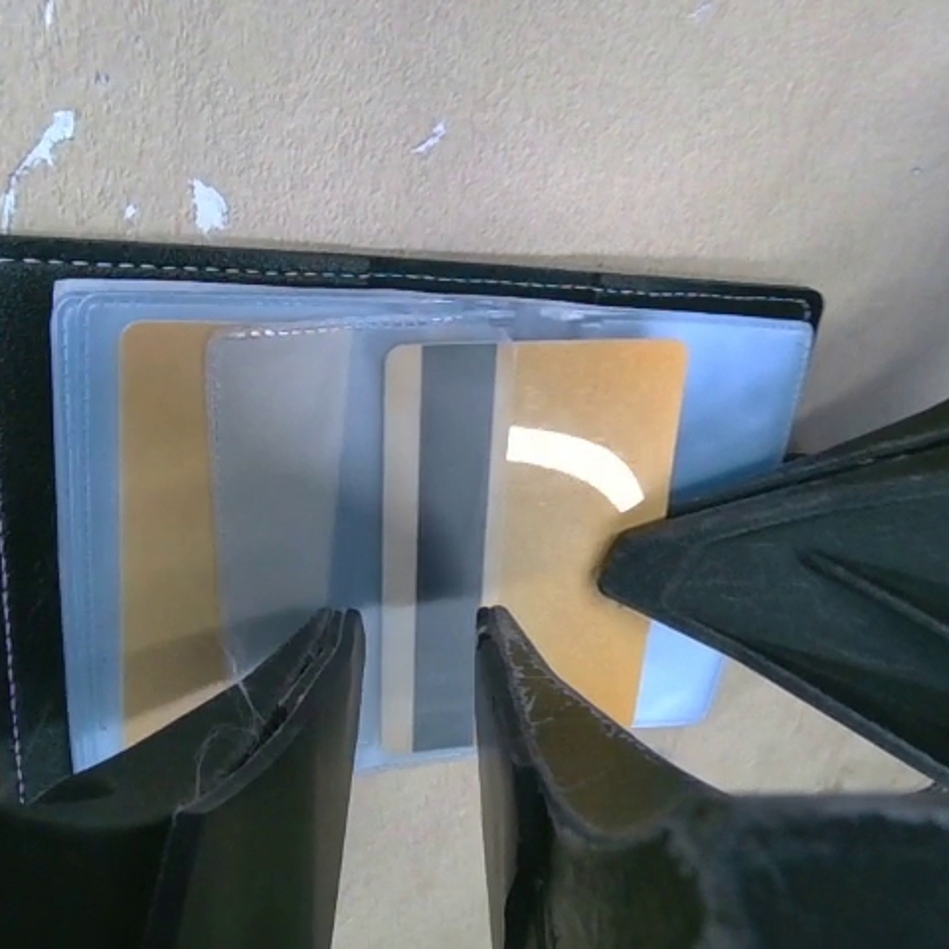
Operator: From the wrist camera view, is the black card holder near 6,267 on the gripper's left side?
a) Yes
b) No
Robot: a)
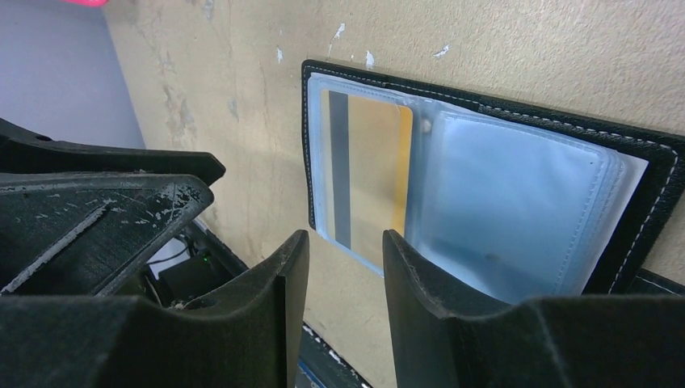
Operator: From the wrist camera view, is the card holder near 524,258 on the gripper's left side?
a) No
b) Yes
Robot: a)
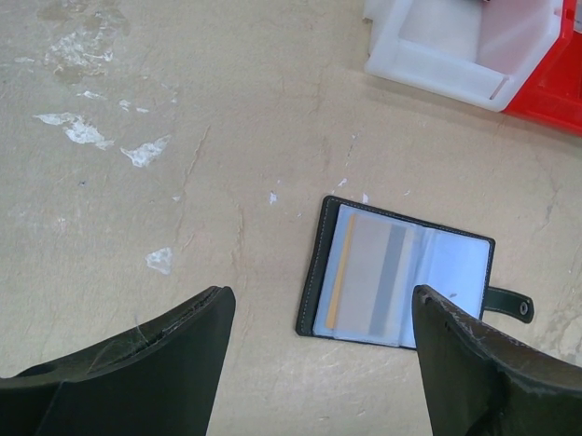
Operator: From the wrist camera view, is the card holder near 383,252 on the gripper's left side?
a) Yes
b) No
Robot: b)
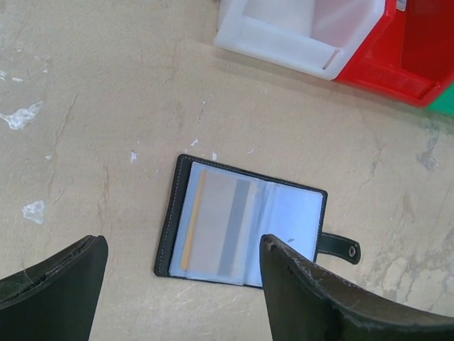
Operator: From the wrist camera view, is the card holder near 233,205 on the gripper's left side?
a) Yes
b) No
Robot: b)
